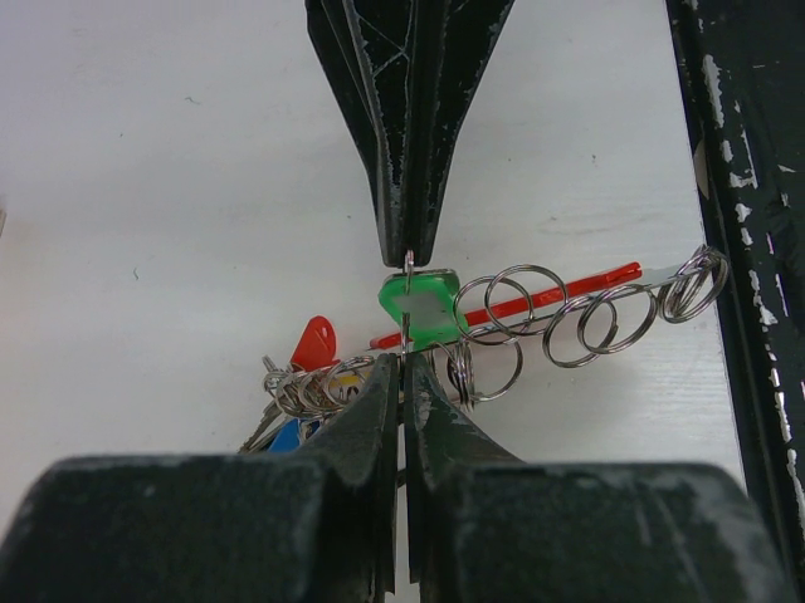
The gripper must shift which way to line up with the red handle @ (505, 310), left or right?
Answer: right
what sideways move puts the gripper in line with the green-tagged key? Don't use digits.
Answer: right by one centimetre
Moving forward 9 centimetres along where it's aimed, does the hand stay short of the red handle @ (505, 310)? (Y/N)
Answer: N
